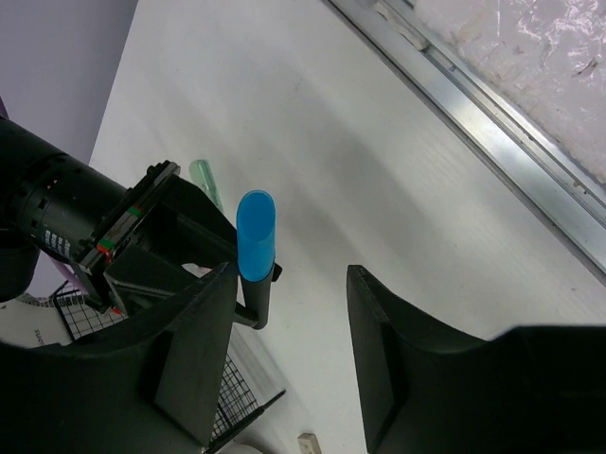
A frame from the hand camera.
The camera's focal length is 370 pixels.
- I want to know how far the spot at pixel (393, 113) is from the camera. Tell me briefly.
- I'd say 30.6 centimetres.
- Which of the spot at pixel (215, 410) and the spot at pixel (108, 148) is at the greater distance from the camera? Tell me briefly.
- The spot at pixel (108, 148) is more distant.
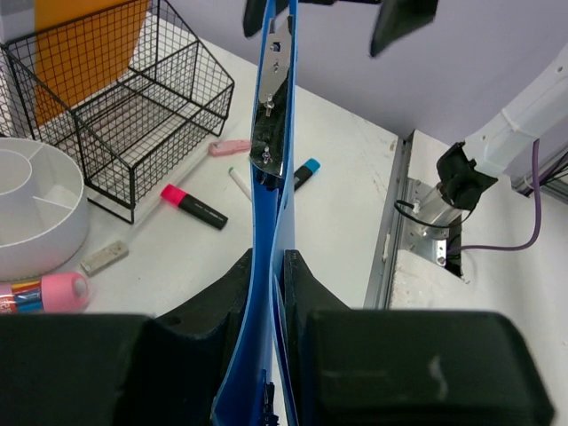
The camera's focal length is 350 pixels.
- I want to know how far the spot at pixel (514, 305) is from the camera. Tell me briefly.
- I'd say 60.9 centimetres.
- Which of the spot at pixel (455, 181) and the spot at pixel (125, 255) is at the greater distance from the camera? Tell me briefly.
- The spot at pixel (455, 181) is more distant.
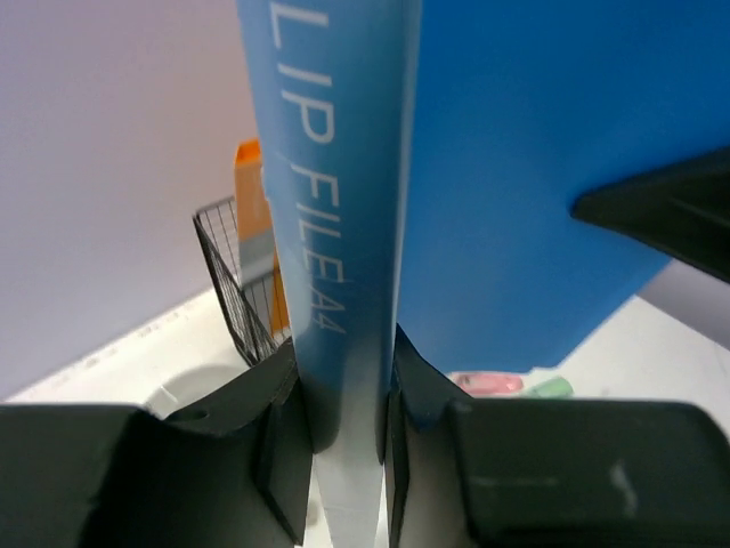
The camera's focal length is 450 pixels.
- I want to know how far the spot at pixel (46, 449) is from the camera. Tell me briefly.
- I'd say 3.2 centimetres.
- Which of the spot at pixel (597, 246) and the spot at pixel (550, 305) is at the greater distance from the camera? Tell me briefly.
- The spot at pixel (550, 305) is more distant.
